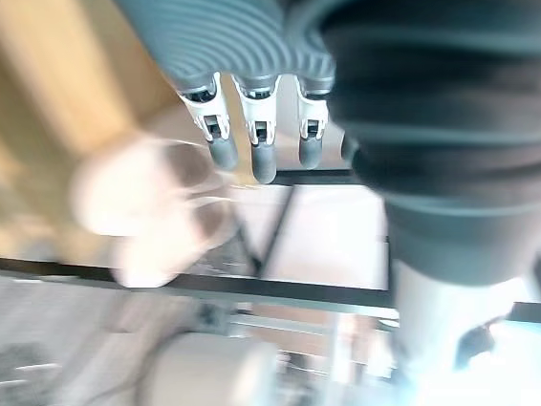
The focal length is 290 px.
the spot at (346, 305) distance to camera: 30 cm
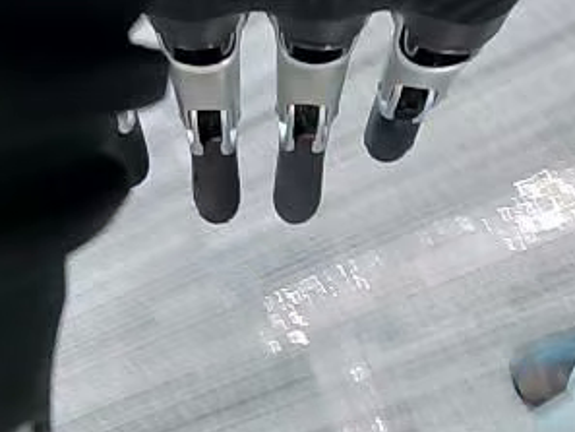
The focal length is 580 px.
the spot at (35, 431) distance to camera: 9 cm
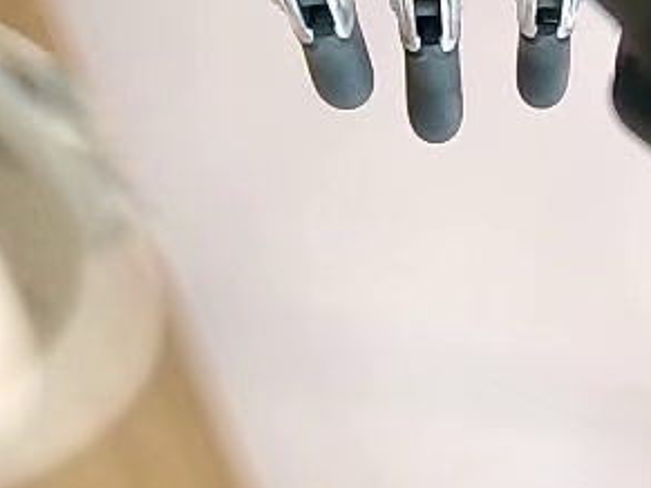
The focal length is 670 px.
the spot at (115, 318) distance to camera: 19 cm
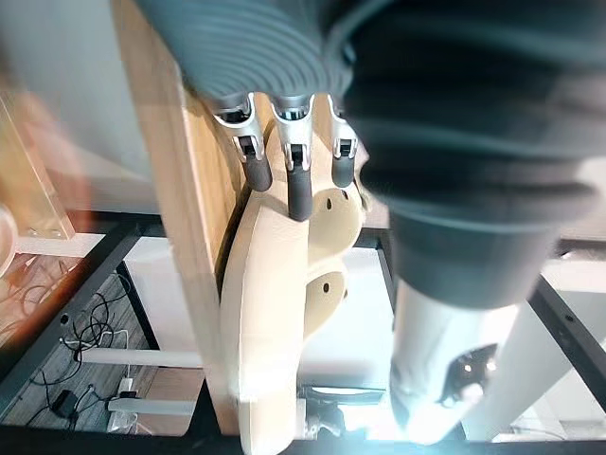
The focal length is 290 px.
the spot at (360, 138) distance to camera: 6 cm
